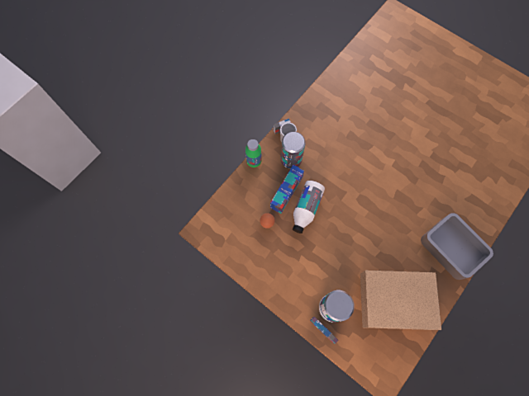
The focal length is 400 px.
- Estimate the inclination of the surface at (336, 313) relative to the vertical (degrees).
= 89
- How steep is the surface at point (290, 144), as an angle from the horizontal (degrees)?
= 1
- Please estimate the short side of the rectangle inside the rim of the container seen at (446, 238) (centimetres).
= 9.9
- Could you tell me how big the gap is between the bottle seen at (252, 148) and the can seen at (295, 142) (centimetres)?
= 5.7
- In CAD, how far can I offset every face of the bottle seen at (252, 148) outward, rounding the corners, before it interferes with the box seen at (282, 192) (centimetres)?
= 9.5
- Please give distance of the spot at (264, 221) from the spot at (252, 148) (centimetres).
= 20.5
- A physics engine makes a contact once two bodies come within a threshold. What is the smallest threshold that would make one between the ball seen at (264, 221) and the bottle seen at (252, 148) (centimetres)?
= 15.6
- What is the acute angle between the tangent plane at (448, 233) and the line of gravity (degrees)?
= 90
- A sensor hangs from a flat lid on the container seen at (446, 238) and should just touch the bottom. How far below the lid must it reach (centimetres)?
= 4.0
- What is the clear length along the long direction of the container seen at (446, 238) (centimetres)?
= 13.8
